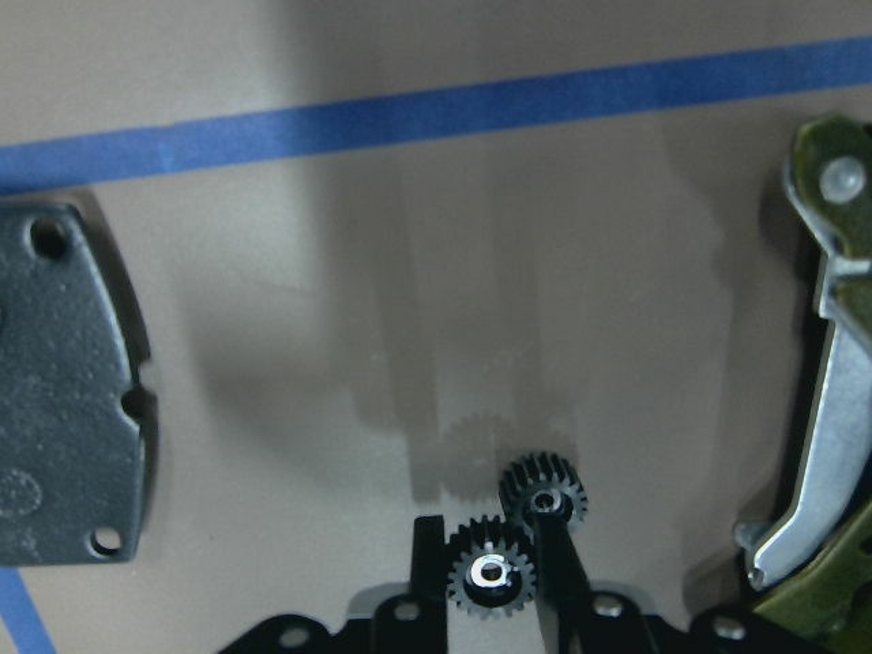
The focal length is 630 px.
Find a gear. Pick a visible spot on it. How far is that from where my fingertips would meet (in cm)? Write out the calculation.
Where the fingertips would meet: at (488, 556), depth ≈ 16.0 cm
Gear: at (540, 484), depth ≈ 16.0 cm
Ahead = object depth − fingertip depth = 16.0 − 16.0 = 0.0 cm
Right of the fingertips ≈ 1.3 cm
Down from the fingertips ≈ -1.8 cm
Distance = √(ahead² + right² + down²) = √(0.0² + 1.3² + (-1.8)²) = 2.2 cm
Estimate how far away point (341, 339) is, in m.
0.15
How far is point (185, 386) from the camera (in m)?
0.15
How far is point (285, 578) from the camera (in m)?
0.18
